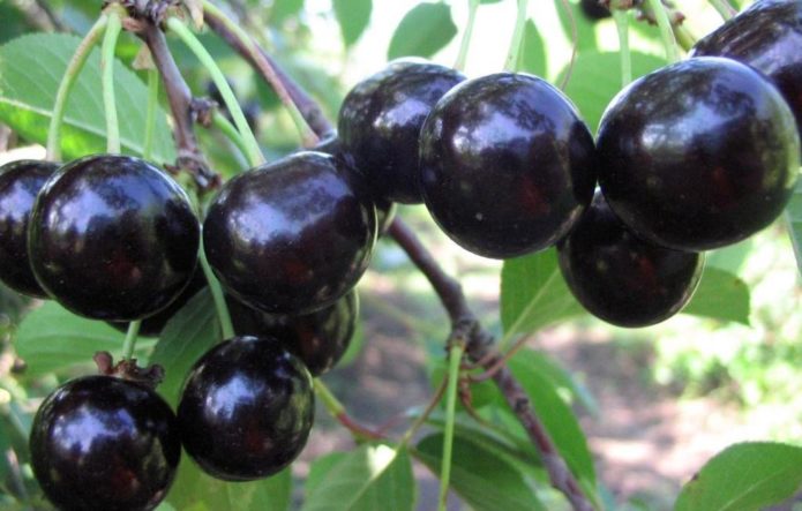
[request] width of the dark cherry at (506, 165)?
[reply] Approx. 19 mm.
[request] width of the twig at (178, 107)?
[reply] Approx. 3 mm.
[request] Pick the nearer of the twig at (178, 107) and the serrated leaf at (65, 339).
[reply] The twig.
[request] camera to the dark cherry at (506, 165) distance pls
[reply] Approx. 130 mm.
